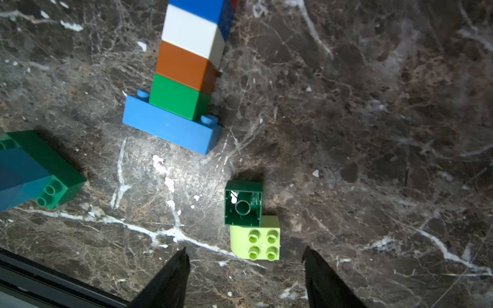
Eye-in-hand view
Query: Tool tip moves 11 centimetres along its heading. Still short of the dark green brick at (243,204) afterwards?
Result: No.
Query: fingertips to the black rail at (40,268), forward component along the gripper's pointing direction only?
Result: About 6.4 centimetres.
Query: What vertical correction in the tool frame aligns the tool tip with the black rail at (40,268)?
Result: Down by 11.3 centimetres.
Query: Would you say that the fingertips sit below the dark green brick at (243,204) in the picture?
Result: Yes.
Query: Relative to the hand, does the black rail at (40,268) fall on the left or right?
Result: Left.
